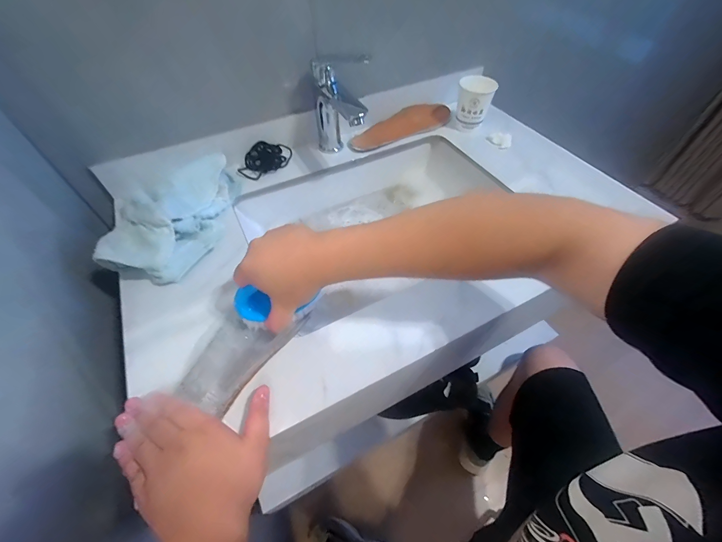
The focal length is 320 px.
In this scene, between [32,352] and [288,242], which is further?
[32,352]

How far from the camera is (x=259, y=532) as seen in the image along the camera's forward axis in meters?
0.844

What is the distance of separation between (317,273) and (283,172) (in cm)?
34.6

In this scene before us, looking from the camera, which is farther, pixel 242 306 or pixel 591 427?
pixel 591 427

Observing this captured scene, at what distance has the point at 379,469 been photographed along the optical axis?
3.302 ft

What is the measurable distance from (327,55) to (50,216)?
0.755 m

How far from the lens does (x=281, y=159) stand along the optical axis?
0.613 metres

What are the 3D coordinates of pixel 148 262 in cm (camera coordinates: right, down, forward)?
(-28.1, -1.1, 42.2)

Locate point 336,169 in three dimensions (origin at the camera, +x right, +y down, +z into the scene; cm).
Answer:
(-4.9, -19.9, 63.1)

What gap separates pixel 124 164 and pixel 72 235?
140mm

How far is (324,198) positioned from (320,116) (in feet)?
0.597

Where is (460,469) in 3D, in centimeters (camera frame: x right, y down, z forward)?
(31.1, 61.9, 99.7)

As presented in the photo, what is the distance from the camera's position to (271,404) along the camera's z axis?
342mm

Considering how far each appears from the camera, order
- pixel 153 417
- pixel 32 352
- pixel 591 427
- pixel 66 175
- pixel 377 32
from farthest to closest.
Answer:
pixel 377 32, pixel 591 427, pixel 66 175, pixel 32 352, pixel 153 417

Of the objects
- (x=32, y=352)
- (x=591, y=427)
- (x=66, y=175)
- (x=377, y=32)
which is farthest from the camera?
(x=377, y=32)

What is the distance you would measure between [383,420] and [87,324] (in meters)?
0.561

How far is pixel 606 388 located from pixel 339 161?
2.199 ft

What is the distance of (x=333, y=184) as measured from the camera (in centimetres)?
71.9

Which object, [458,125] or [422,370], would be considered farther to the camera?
[458,125]

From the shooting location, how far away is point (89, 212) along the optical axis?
1.800 ft

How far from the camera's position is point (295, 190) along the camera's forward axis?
631mm

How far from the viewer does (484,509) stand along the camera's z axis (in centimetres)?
94.7

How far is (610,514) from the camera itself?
23.7 cm
